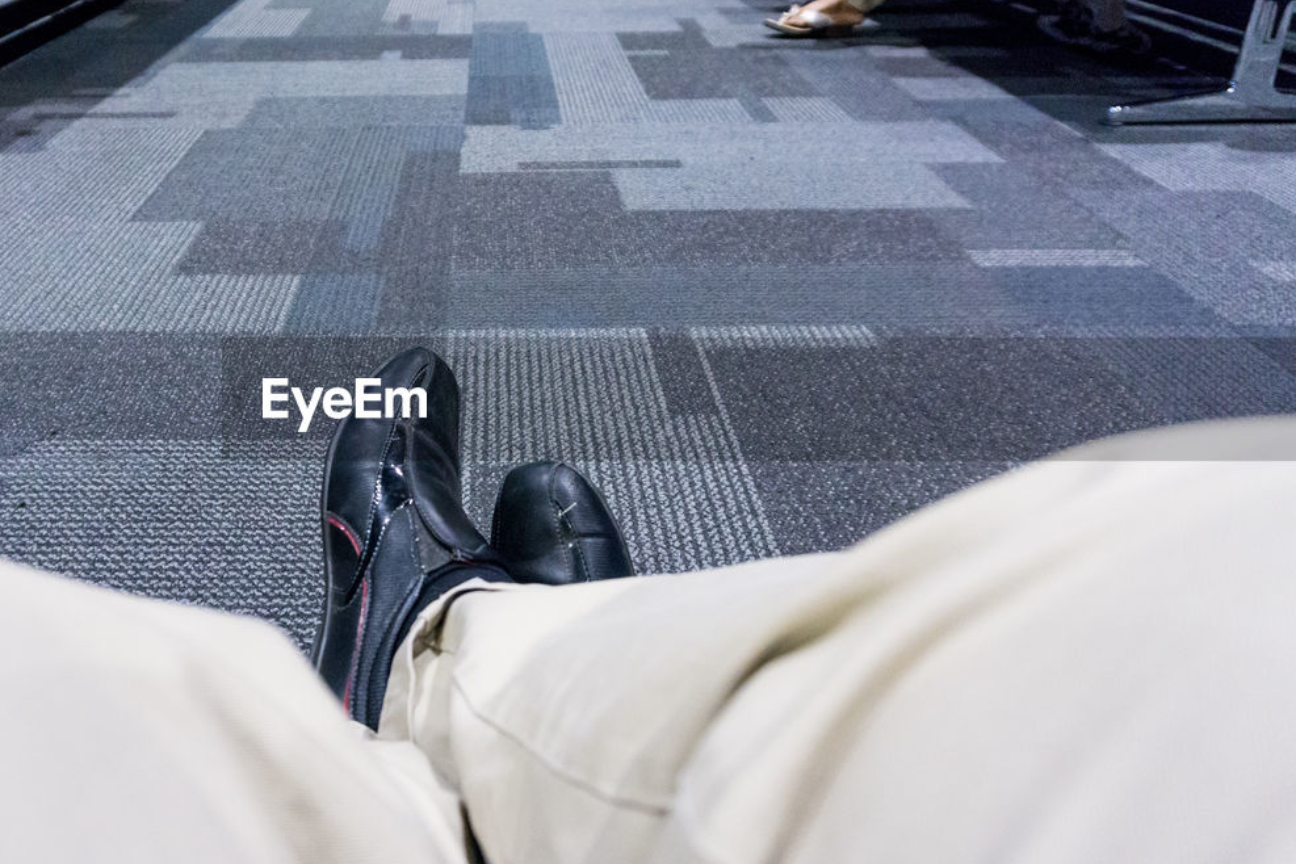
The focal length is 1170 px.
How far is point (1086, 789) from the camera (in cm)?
41.3
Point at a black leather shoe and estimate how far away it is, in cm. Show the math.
Position in the image: (391, 531)
Endpoints: (355, 718), (430, 352)
Apparent size = √((430 − 355)² + (718 − 352)²) = 374 px
Real size ≈ 28.0 cm
Distance from the camera = focal length × real size ÷ apparent size = 1170 × 28.0 ÷ 374 = 87.6 cm
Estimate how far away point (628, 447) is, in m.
1.095
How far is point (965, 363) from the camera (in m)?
1.192
